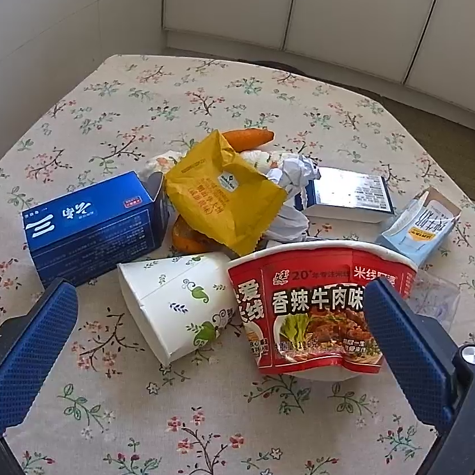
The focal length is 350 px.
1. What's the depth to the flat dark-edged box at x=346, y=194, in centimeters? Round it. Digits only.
35
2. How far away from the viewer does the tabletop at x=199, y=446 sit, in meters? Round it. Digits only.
0.19
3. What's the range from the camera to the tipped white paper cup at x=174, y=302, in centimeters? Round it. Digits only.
23
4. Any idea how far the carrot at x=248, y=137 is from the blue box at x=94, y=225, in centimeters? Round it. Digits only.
19
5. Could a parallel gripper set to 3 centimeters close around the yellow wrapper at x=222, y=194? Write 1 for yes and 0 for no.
0
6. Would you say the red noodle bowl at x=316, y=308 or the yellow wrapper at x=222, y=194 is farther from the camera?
yellow wrapper
